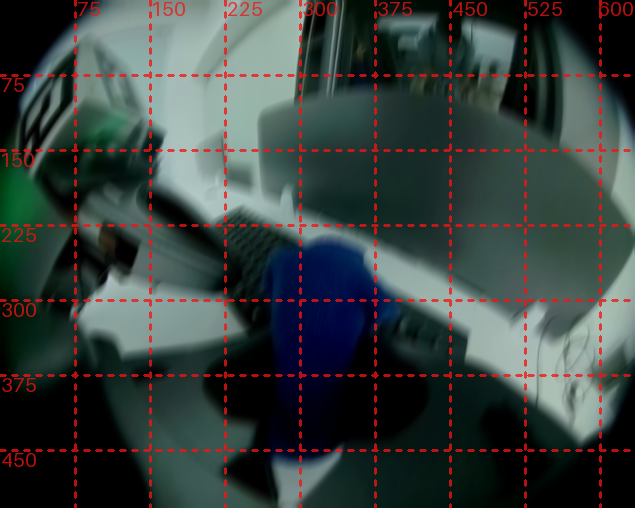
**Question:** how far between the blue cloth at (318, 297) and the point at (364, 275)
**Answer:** approx. 2.7 centimetres

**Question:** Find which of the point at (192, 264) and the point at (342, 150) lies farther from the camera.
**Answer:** the point at (342, 150)

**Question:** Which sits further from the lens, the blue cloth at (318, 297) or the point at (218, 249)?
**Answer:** the point at (218, 249)

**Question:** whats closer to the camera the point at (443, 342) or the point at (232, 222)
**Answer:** the point at (443, 342)

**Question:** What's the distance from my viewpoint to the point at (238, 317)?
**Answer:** approx. 13.2 centimetres

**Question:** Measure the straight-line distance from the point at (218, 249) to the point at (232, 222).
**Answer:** approx. 20.1 centimetres

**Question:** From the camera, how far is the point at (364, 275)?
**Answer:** approx. 7.5 centimetres

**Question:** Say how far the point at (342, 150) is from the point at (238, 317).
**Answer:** approx. 28.2 centimetres

